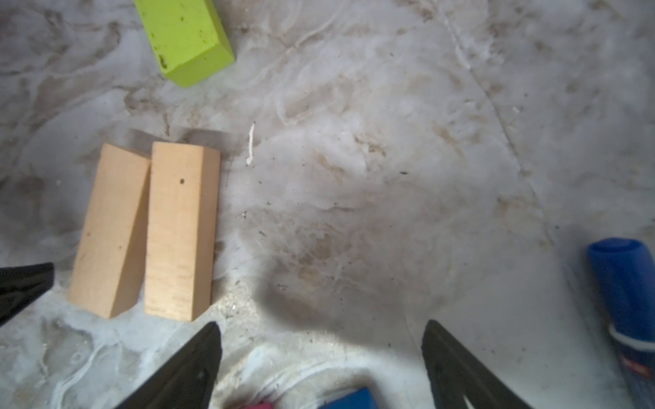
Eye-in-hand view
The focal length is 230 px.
Prompt: I need to know which is nearer the camera, the point at (x=483, y=65) or the point at (x=105, y=343).
Response: the point at (x=483, y=65)

Prompt: If I'm looking through this camera, how far away is the point at (x=561, y=79)?
Response: approximately 97 mm

Prompt: The point at (x=483, y=65) to the point at (x=93, y=278), how far?
Response: approximately 200 mm

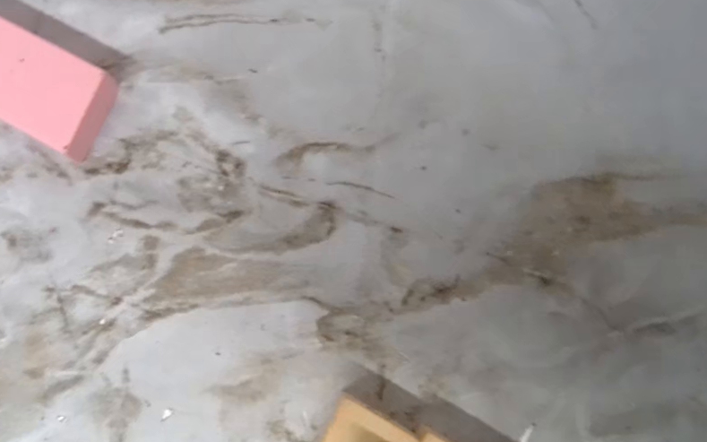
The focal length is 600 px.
Prompt: If I'm looking through this camera, how far away is the point at (x=607, y=316)?
Response: approximately 205 mm

Prompt: The point at (x=703, y=407) to the point at (x=529, y=55), how far?
Response: approximately 112 mm

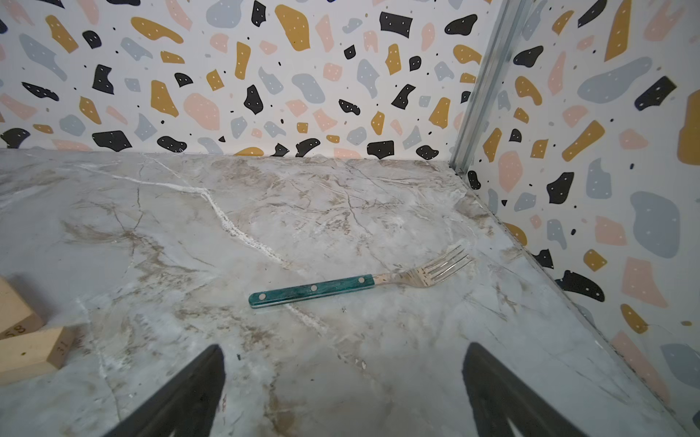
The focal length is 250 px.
Prompt: If I'm looking through this camera, how far away is the point at (x=381, y=104)?
Response: approximately 456 mm

Prompt: The point at (x=132, y=391) to the point at (x=94, y=243), how far?
Response: approximately 178 mm

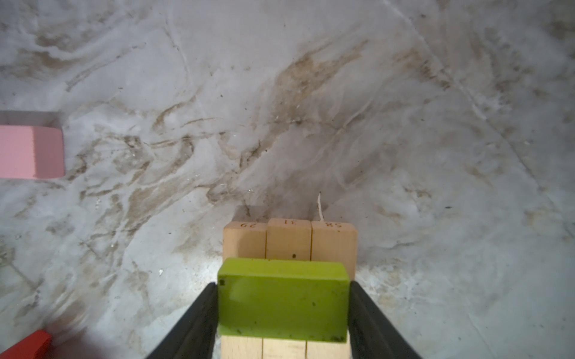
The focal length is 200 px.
Prompt: If I'm looking through this camera, how far away is the point at (x=511, y=75)?
Response: approximately 110 mm

Prompt: The point at (x=351, y=58) to the point at (x=46, y=109), how far?
Response: approximately 194 mm

